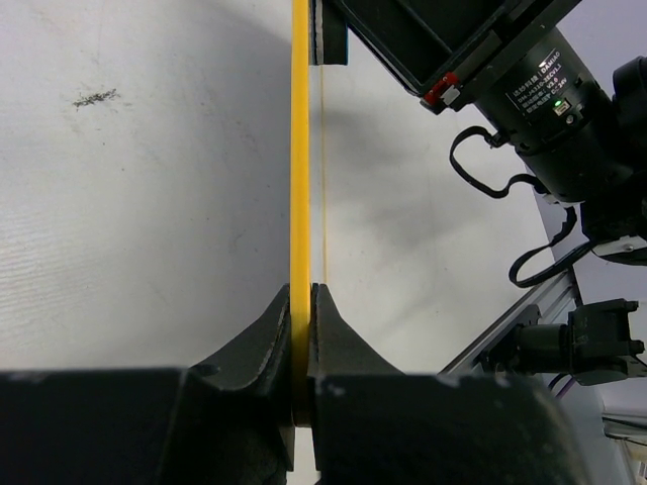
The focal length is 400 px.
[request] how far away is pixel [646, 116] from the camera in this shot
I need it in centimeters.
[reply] about 20.2 cm
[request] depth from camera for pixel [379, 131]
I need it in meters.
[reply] about 0.429 m
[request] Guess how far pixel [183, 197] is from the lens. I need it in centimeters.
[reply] about 26.2 cm
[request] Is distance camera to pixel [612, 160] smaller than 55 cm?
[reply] yes
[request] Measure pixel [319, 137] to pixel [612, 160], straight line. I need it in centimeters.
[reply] about 22.3 cm
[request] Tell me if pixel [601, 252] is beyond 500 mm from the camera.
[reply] no
